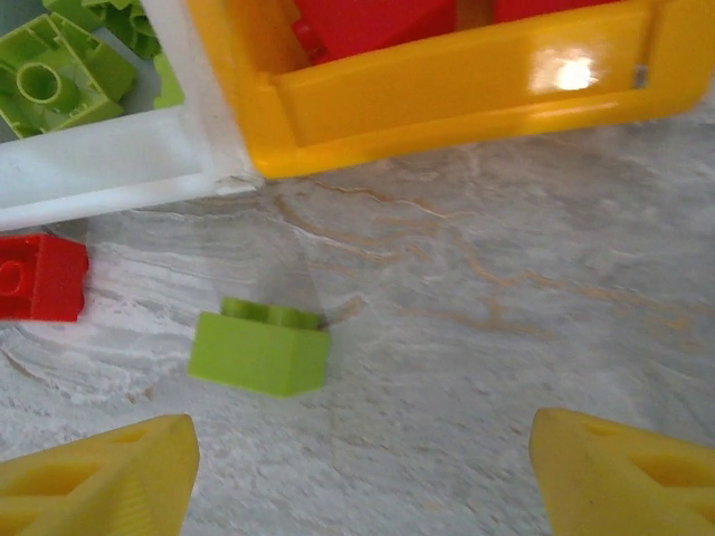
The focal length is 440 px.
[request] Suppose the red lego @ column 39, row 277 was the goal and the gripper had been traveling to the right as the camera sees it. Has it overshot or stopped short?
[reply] overshot
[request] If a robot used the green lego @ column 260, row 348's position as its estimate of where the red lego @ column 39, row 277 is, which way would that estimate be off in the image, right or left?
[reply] right
